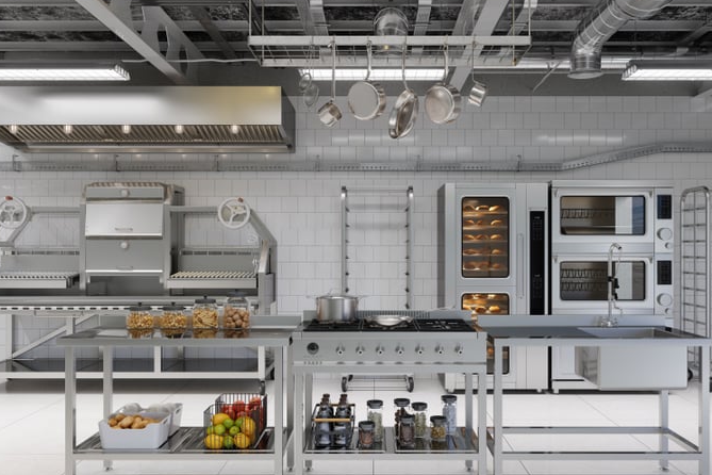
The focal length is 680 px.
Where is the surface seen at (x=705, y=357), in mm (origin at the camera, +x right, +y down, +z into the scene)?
(1903, 653, 3639)

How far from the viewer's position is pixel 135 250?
266 inches

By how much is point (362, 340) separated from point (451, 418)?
78 centimetres

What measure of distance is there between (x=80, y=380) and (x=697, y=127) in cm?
697

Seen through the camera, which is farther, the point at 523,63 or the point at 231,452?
the point at 523,63

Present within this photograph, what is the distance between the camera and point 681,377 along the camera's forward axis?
362cm

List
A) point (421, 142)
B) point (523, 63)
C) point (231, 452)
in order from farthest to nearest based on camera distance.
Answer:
point (421, 142), point (523, 63), point (231, 452)

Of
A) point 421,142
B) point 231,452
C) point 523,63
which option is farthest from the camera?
point 421,142

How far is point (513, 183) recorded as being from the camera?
21.3 ft

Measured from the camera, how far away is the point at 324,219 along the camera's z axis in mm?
7239

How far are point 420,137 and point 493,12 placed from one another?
272 centimetres

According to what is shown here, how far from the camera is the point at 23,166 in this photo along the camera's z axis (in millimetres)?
7250

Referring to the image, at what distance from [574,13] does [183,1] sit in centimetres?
320

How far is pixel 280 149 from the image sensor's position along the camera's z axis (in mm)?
7080

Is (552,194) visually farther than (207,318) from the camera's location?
Yes

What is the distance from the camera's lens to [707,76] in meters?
5.43

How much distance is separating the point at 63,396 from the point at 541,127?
17.9ft

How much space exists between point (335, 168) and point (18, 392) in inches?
148

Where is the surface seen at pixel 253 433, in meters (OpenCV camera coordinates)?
(-0.58, 1.11, 3.84)

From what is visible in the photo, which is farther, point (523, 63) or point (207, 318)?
point (523, 63)

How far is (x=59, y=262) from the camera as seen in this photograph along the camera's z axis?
7.00 meters

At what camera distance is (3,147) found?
7.30m

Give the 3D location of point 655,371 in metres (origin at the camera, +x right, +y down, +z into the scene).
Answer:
(1.62, 0.72, 3.62)
